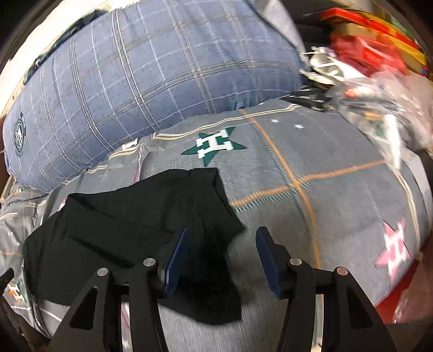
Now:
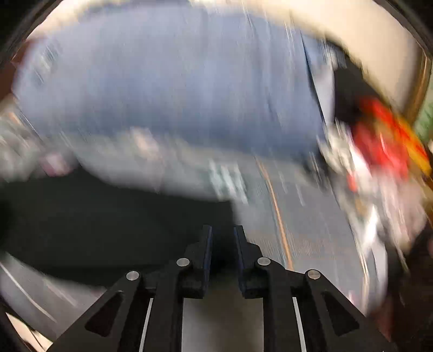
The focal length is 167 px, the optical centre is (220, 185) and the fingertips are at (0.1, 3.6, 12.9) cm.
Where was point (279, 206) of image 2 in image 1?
[276, 144]
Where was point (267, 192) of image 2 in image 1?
[258, 134]
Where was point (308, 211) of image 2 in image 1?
[315, 140]
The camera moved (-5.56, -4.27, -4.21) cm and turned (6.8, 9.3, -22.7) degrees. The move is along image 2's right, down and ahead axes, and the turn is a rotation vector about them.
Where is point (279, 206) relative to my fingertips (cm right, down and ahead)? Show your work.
Same point in image 1: (276, 144)
Lens distortion: small
Without the rotation = (276, 144) rotated by (-6.8, -9.3, 22.7) degrees = (254, 183)
Shift in x = 254 - 279 = -25 px
Pixels from centre = 254 - 220 = 34 px
Depth = (focal length * move right - pixels from centre * move ahead) / shift = (167 * (-5.56) - 34 * (-4.21)) / (-25) = (-928.52 - (-143.14)) / (-25) = -785.38 / (-25) = 31.4 cm
Right of the camera: about 11.8 cm
Down from the camera: about 4.3 cm
Offset = (right, down, depth) - fingertips = (11.8, 4.3, 31.4) - (0.1, 3.6, 12.9) = (11.7, 0.7, 18.5) cm
Would the fingertips close on that exact spot? no
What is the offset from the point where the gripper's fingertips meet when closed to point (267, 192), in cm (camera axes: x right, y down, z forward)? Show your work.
Same point in image 1: (258, 134)
Lens distortion: small
Without the rotation = (258, 134) rotated by (-6.8, -9.3, 22.7) degrees = (242, 168)
Shift in x = 242 - 267 = -25 px
Pixels from centre = 242 - 220 = 22 px
Depth = (focal length * move right - pixels from centre * move ahead) / shift = (167 * (-5.56) - 22 * (-4.21)) / (-25) = (-928.52 - (-92.62)) / (-25) = -835.9 / (-25) = 33.4 cm
Right of the camera: about 9.8 cm
Down from the camera: about 1.4 cm
Offset = (right, down, depth) - fingertips = (9.8, 1.4, 33.4) - (0.1, 3.6, 12.9) = (9.7, -2.2, 20.5) cm
Would the fingertips close on that exact spot? no
